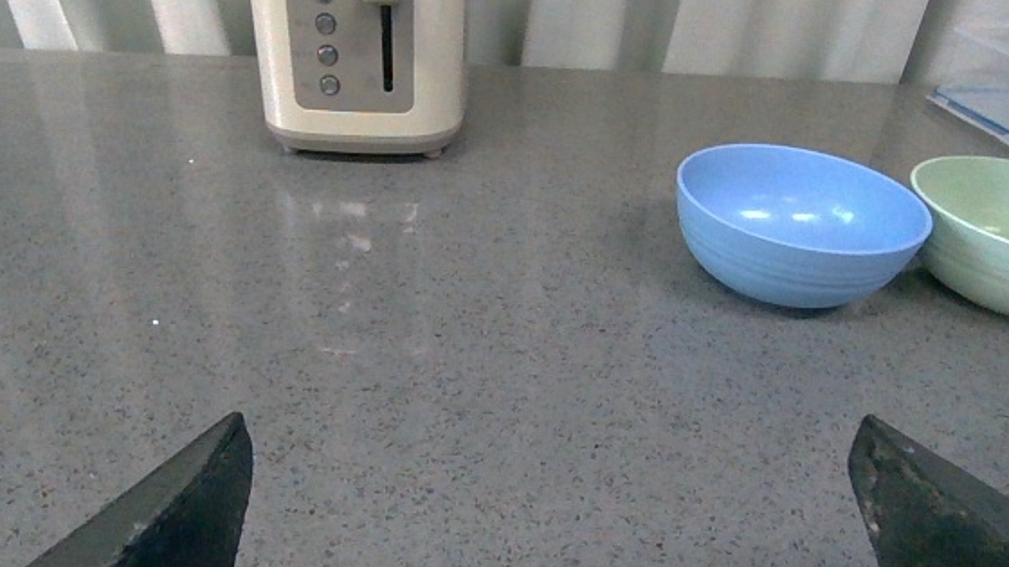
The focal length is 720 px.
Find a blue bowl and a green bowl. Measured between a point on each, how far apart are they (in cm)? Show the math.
Blue bowl: pixel (804, 229), depth ≈ 43.8 cm
Green bowl: pixel (988, 247), depth ≈ 36.5 cm
Gap in the image plane ≈ 6.4 cm
Depth gap = 43.8 - 36.5 = 7.3 cm
Distance = √(gap in the image plane² + depth gap²) = √(6.4² + 7.3²) = 9.7 cm
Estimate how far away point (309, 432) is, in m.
0.304
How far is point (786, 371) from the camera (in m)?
0.352
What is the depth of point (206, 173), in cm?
52.0
